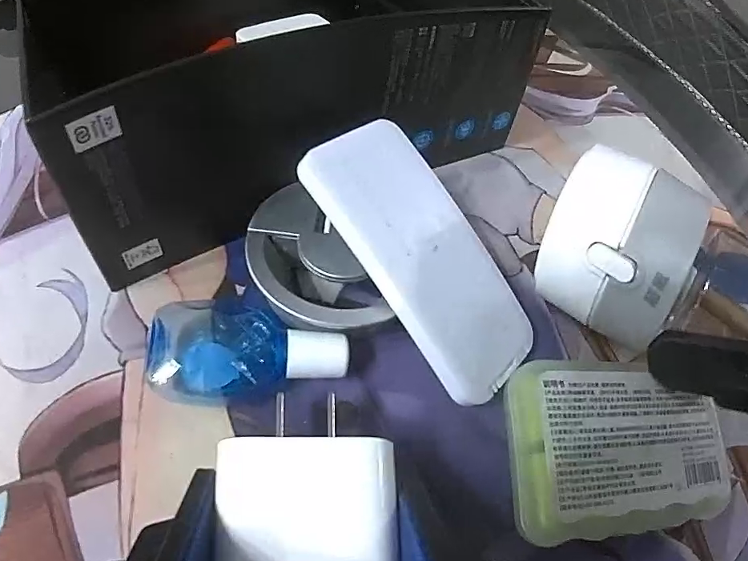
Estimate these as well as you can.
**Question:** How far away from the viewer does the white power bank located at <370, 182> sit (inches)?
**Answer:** 4.9 inches.

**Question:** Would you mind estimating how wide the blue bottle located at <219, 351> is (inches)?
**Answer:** 1.0 inches.

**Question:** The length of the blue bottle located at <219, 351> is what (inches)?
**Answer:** 2.1 inches.

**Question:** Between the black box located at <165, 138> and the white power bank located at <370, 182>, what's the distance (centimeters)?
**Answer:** 5.5 centimeters.

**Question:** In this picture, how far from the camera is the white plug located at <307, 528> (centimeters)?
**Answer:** 10.0 centimeters.

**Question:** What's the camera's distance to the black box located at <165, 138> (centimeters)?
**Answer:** 11.6 centimeters.

